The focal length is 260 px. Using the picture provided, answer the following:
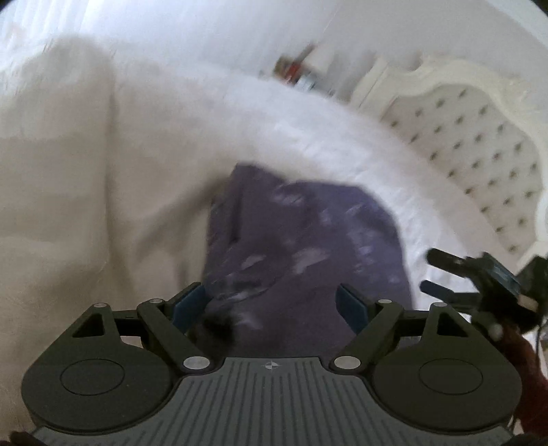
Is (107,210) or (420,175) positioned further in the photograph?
(420,175)

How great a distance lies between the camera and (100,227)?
0.16m

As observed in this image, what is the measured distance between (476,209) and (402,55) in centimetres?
101.9

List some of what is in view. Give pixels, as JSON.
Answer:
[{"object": "white quilted bed", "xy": [86, 178]}, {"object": "folded purple patterned garment", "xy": [301, 247]}]

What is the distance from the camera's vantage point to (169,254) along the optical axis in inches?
7.71

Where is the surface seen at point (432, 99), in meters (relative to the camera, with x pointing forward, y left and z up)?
(1.099, -0.922, 0.755)

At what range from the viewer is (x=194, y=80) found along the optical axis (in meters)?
0.51

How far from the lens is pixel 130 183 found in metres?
0.21

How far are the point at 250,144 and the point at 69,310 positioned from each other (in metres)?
0.38

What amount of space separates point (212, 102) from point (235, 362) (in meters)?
0.52

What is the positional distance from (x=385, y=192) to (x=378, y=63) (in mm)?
1198

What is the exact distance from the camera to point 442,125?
1105 millimetres

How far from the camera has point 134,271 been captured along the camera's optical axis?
0.17 meters

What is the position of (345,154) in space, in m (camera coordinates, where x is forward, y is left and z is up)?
(0.653, -0.199, 0.208)

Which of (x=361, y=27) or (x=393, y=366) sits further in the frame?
(x=361, y=27)

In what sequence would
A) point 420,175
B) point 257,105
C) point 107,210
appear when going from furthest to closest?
1. point 420,175
2. point 257,105
3. point 107,210

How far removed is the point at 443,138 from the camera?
1.12 m

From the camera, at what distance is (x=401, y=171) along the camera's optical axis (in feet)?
2.91
